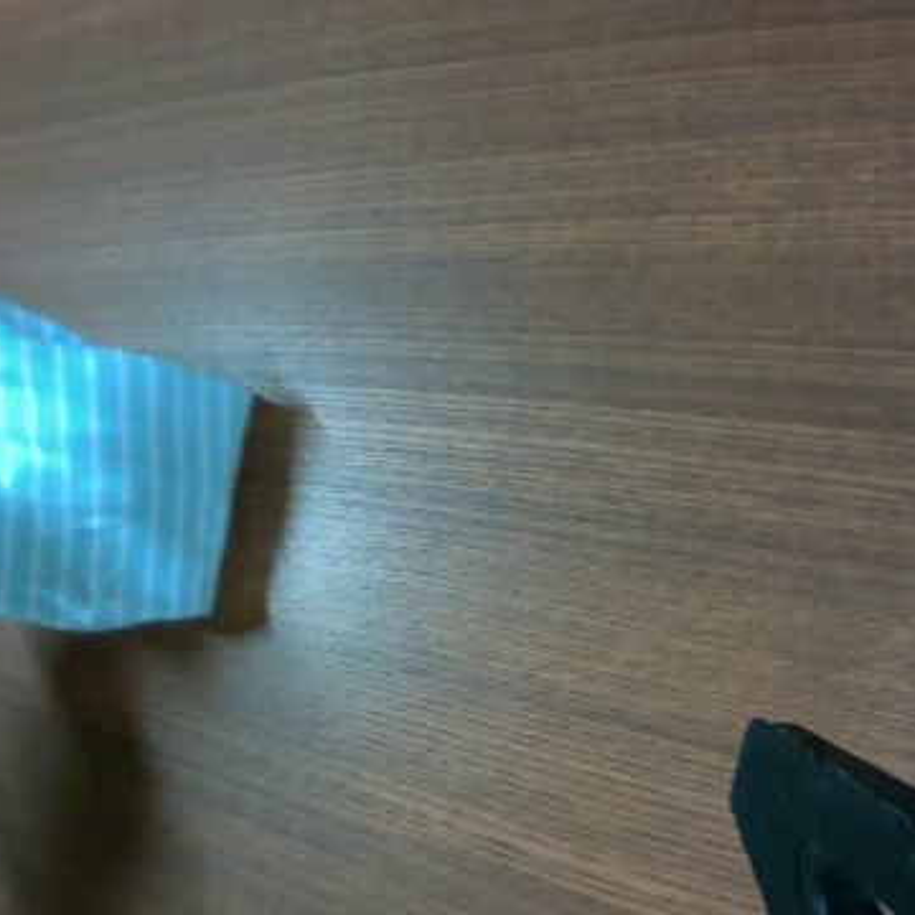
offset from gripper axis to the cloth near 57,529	11 cm to the left, 7 cm down.
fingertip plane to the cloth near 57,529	18 cm.
